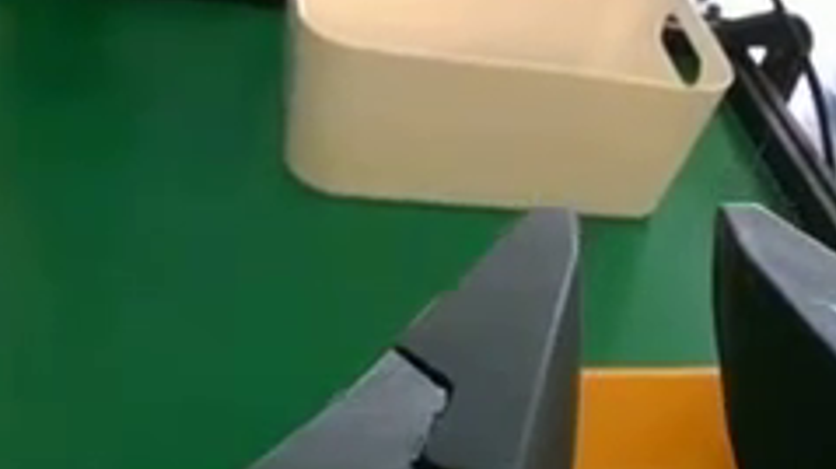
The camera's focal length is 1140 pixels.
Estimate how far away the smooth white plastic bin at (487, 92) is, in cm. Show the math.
True span ≈ 19.2 cm
Opposite edges: (290, 42), (729, 76)
Span in the image = √((729 - 290)² + (76 - 42)²) = 440 px
Depth = focal length · true span / span in the image = 1140 · 19.2 / 440 = 49.7 cm
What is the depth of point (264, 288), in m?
0.427
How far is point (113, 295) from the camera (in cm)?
40.3
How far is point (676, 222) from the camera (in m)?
0.539
